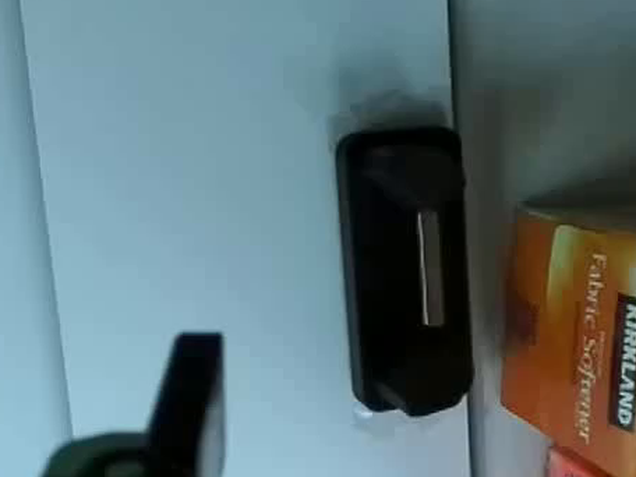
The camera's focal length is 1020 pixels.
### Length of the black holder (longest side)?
0.136 metres

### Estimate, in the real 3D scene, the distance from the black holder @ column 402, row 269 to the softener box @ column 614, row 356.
0.108 metres

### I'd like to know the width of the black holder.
0.060 metres

